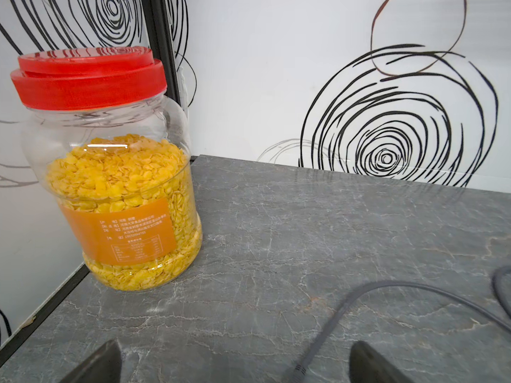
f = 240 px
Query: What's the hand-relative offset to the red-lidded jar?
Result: 4 inches to the left, 2 inches up and 5 inches forward in the hand's frame.
